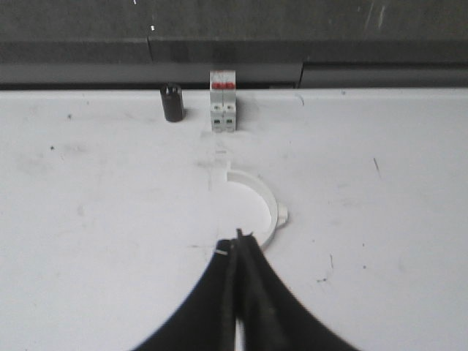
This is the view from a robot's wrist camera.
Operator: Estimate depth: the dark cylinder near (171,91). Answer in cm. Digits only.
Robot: 50.2
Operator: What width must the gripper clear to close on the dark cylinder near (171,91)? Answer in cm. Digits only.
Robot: 2.8
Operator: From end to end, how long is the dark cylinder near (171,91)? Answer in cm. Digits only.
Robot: 5.6
